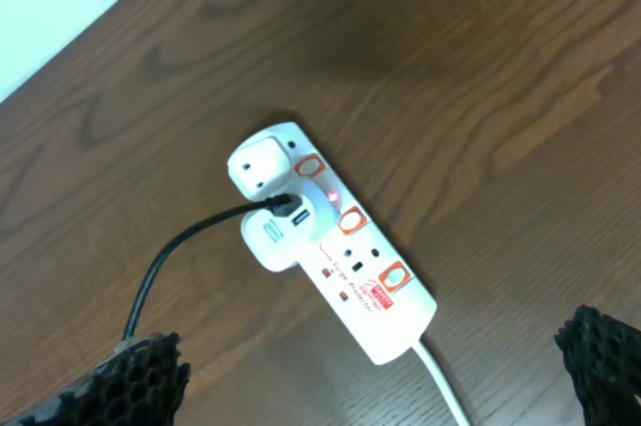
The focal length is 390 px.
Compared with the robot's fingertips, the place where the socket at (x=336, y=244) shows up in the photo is higher.
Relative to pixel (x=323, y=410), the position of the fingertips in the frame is higher.
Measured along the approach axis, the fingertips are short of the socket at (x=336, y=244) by 19.2 centimetres.
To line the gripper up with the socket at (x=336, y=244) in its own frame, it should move 1.8 centimetres to the left and 7.6 centimetres down.
